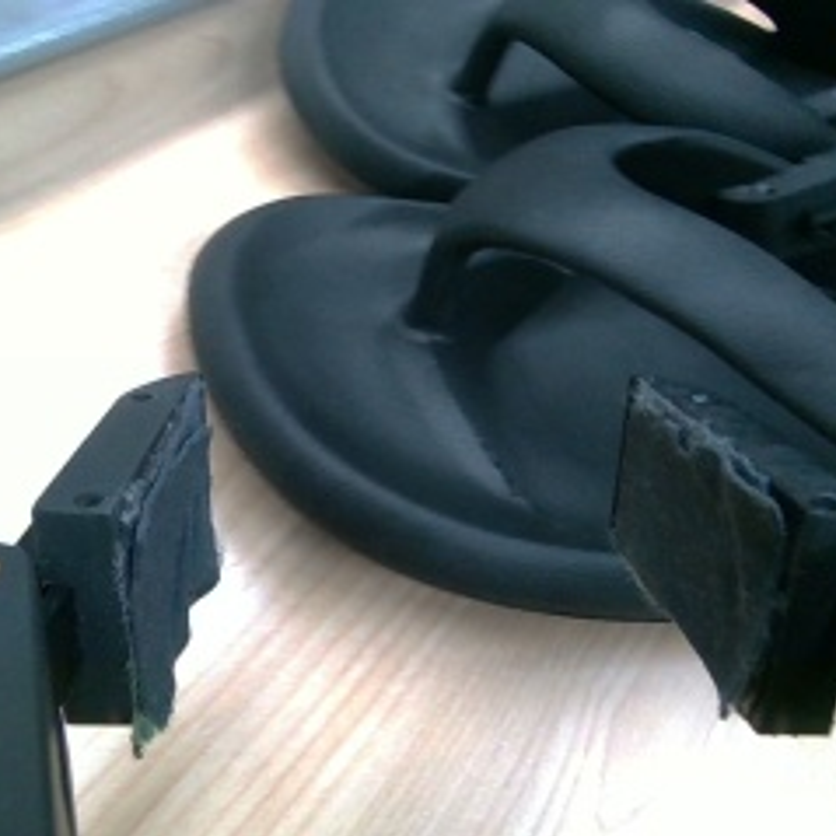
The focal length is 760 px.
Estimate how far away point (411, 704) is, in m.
0.162
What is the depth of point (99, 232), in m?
0.195
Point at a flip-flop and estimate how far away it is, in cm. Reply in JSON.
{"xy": [407, 103], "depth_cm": 23.7}
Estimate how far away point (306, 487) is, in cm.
16.0
